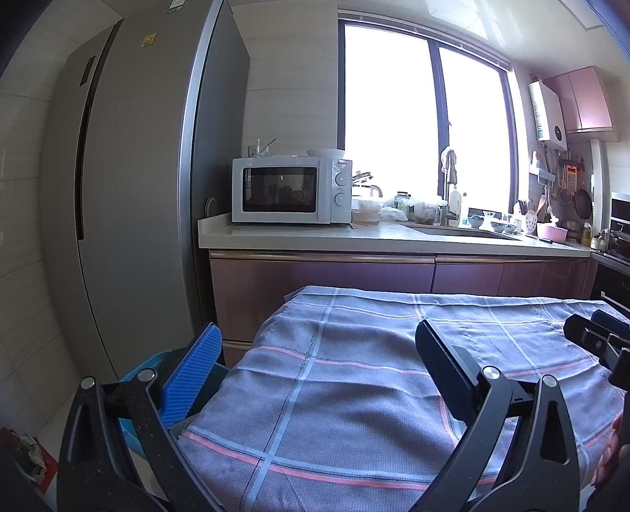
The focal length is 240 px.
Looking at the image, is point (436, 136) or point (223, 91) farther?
point (436, 136)

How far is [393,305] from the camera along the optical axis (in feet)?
1.460

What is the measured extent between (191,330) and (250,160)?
2.056 feet

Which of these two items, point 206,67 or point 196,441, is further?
point 206,67

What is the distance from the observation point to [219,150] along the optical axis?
2.714 feet

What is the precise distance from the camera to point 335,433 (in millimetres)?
179

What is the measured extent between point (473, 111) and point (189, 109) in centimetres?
175.2

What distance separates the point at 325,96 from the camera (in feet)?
3.632

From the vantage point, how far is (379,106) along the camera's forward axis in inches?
48.38

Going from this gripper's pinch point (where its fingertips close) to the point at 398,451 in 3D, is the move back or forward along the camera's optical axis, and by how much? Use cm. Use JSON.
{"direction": "forward", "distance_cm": 2.1}

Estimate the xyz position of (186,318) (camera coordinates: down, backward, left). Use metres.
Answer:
(0.197, -0.649, 0.403)

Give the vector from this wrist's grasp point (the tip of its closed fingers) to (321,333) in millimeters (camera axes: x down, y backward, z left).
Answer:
(81, -211, -7)

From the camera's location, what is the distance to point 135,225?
572 millimetres

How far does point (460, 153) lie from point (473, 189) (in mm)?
265

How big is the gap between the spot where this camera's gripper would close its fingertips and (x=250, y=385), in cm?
16.4

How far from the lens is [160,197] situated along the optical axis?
1.835 feet

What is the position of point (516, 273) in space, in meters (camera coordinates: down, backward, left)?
(0.078, -0.754, -0.830)

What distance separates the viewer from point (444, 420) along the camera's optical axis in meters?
0.179

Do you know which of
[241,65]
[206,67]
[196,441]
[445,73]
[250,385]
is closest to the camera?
[196,441]

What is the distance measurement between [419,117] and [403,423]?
1580 millimetres

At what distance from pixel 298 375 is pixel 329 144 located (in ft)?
3.828

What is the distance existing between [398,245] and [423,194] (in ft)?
2.503

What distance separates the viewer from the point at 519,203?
4.147ft

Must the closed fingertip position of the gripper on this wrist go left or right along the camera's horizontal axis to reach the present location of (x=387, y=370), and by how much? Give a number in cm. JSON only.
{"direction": "right", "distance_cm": 8.6}

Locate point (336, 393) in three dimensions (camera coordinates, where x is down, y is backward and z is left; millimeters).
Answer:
(146, -226, -20)

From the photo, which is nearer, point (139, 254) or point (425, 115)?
point (139, 254)

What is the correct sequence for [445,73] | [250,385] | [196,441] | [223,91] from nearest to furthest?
[196,441]
[250,385]
[223,91]
[445,73]
